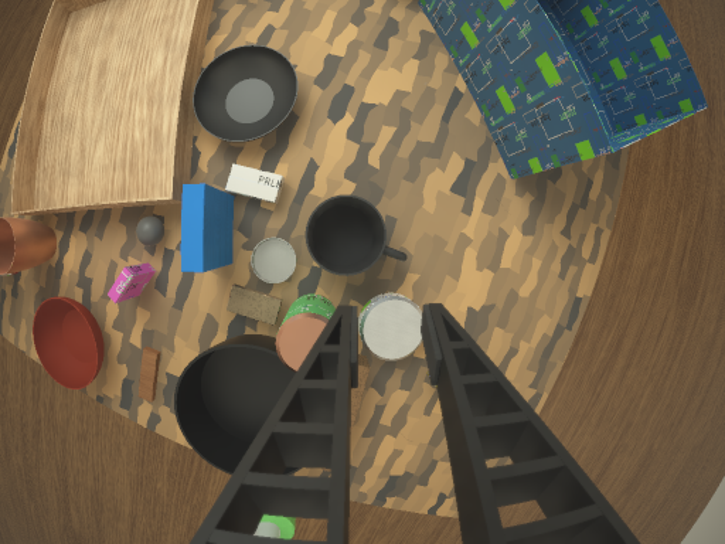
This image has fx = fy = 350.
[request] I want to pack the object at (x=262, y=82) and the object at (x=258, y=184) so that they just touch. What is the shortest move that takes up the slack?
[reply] Roughly 2.7 centimetres.
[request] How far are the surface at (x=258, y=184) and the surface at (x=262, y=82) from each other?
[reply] Roughly 14.9 centimetres.
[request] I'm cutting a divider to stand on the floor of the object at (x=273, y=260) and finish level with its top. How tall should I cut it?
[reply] Roughly 0.7 centimetres.
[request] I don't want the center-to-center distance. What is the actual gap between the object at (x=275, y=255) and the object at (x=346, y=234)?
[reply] Roughly 2.3 centimetres.
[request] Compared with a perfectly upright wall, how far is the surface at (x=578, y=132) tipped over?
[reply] Roughly 0 degrees.
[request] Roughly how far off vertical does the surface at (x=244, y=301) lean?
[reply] Roughly 90 degrees.
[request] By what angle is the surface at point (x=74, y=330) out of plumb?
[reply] Roughly 90 degrees.
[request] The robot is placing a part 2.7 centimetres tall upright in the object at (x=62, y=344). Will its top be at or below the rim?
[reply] Yep.
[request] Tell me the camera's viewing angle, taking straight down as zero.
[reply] Roughly 8 degrees.
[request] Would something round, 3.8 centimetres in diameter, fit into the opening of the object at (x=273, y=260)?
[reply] Yep.
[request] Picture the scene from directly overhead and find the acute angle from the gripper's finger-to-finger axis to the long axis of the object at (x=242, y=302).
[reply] Roughly 19 degrees.
